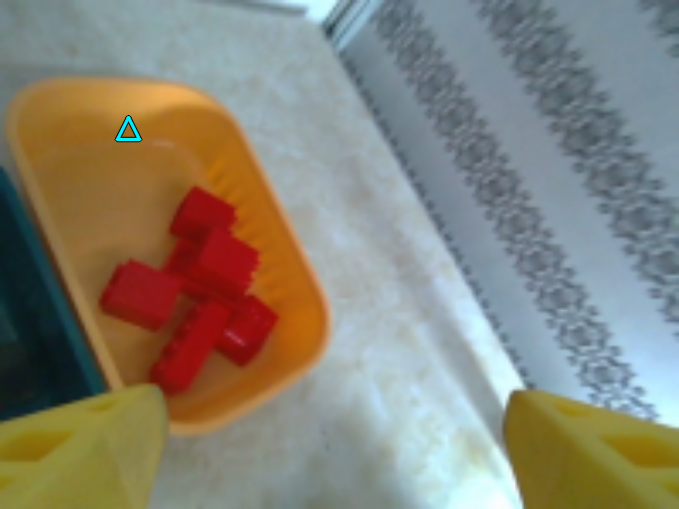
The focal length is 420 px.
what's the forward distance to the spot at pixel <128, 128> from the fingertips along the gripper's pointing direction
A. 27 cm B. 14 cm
A
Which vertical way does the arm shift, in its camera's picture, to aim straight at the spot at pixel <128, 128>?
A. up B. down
A
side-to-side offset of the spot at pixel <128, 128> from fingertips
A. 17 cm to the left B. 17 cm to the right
A
